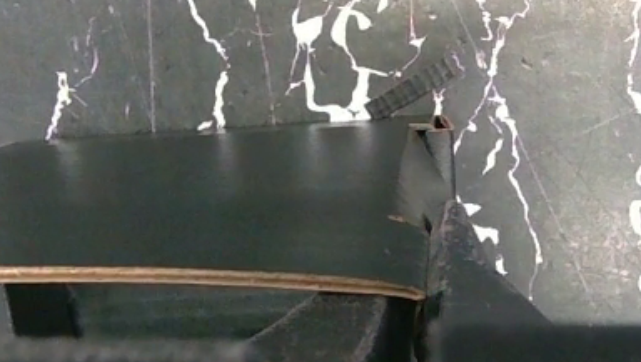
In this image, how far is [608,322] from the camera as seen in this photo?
0.751 ft

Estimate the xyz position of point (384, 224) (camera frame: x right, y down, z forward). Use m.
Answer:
(0.012, 0.008, 0.130)

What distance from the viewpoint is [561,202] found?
0.22 metres

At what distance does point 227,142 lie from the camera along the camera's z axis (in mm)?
220

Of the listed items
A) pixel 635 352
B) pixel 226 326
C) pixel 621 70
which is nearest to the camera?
pixel 635 352

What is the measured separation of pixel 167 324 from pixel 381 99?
0.324ft

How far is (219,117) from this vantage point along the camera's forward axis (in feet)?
0.78

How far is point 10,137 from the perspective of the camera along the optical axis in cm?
24.9

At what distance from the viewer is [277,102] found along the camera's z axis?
0.23 metres

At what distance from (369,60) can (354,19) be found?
0.044ft

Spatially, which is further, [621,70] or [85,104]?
[85,104]

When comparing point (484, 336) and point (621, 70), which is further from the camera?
point (621, 70)

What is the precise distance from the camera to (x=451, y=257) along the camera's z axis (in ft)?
0.37

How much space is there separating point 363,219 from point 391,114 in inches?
3.86

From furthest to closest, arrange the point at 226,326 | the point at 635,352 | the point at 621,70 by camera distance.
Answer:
the point at 226,326 > the point at 621,70 > the point at 635,352

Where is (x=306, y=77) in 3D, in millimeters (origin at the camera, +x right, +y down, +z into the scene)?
(-4, -32, 230)

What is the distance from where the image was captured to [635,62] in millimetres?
210

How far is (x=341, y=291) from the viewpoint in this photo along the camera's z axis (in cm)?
9.9

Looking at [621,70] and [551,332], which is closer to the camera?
[551,332]

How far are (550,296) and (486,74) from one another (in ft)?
0.25

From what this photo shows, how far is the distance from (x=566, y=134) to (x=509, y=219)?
33 mm

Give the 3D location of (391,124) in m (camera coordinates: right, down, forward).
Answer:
(0.022, -0.018, 0.223)

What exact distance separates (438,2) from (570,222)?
0.08 m
